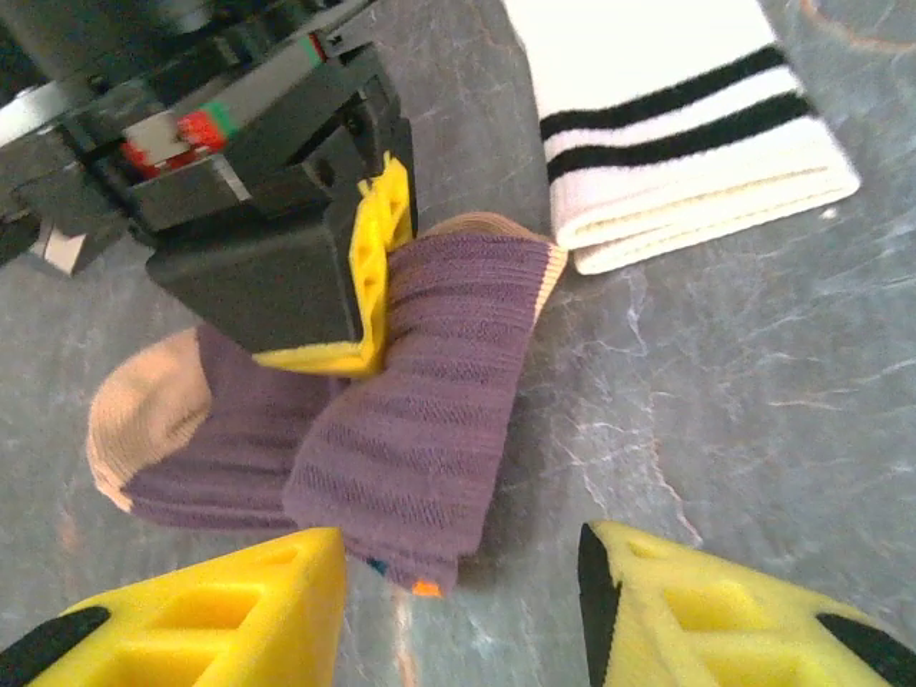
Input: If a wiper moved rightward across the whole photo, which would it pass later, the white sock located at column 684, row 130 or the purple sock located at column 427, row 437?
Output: The white sock
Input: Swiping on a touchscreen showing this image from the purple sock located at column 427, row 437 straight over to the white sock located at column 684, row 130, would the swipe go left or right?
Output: Right
